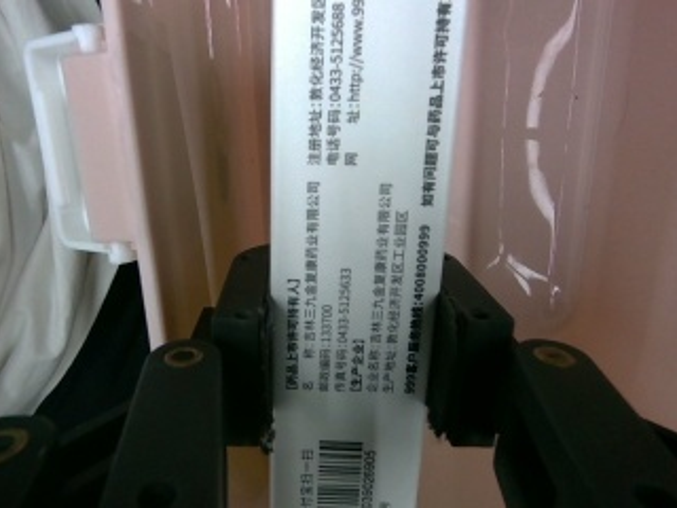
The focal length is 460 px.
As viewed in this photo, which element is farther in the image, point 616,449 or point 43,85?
point 43,85

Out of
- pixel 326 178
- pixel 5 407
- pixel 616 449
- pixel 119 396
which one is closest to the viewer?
pixel 616 449

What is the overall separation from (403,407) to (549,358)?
0.030m

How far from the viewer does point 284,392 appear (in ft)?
0.293

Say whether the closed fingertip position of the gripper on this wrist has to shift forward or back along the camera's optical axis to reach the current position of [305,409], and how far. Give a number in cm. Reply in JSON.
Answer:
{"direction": "back", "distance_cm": 2.2}

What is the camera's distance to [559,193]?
0.212 m

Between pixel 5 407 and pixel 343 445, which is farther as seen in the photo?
pixel 5 407

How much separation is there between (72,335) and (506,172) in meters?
0.249

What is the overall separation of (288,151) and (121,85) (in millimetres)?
29

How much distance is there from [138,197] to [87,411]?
278 mm

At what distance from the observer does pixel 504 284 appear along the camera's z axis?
0.222 metres

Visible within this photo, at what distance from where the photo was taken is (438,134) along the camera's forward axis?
0.257 ft

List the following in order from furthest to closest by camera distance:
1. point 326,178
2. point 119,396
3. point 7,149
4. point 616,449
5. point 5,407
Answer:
1. point 119,396
2. point 5,407
3. point 7,149
4. point 326,178
5. point 616,449

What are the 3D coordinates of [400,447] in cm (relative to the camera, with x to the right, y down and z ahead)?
(1.2, 3.9, 9.4)

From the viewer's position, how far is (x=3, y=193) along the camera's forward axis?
0.669ft

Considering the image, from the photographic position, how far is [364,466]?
0.311 ft

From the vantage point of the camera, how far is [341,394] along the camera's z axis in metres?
0.090

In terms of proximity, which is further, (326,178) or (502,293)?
(502,293)

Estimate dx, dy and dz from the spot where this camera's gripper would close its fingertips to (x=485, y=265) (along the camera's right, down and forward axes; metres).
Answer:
(0.068, -0.003, 0.106)

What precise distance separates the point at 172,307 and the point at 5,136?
194 millimetres

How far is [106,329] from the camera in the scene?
0.280m

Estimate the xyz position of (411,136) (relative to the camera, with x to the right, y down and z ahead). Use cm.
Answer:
(1.2, -2.0, 7.8)

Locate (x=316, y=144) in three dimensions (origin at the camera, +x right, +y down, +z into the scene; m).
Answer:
(-0.004, -0.018, 0.077)

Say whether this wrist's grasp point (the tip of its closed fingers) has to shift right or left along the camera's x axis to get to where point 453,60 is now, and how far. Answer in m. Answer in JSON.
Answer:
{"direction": "right", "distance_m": 0.019}

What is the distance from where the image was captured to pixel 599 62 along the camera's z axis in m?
0.197

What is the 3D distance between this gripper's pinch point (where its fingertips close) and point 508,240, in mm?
131

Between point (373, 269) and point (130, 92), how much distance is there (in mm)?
51
